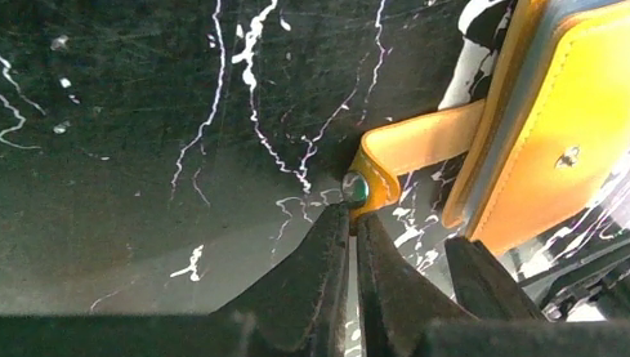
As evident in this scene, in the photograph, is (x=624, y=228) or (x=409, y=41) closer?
(x=409, y=41)

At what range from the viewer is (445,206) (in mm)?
183

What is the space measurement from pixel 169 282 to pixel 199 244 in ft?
0.050

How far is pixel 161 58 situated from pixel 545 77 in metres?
0.080

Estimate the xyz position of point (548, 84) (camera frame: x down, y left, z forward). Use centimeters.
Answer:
(-2.1, -5.2, 12.0)

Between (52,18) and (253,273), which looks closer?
(52,18)

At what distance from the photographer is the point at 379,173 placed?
13.6 centimetres

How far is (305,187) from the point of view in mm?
143

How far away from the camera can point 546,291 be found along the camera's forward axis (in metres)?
0.404

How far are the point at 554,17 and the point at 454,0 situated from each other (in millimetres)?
21

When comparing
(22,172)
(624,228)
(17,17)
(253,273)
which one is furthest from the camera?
(624,228)

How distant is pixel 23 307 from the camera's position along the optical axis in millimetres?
126

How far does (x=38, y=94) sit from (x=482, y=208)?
0.121 m

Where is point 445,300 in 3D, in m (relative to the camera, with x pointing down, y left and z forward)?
(0.019, -0.020, 0.086)

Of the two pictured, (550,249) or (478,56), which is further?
(550,249)

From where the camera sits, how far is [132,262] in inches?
5.21

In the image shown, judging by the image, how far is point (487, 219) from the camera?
17.0 cm

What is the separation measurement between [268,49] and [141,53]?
0.074ft

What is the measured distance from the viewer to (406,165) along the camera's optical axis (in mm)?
153

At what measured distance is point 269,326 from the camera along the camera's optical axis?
7.6cm

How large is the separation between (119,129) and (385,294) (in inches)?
2.14

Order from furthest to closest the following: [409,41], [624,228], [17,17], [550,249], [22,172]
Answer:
[624,228] > [550,249] > [409,41] > [22,172] > [17,17]

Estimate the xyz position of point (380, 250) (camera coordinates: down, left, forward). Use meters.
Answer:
(0.014, -0.013, 0.110)
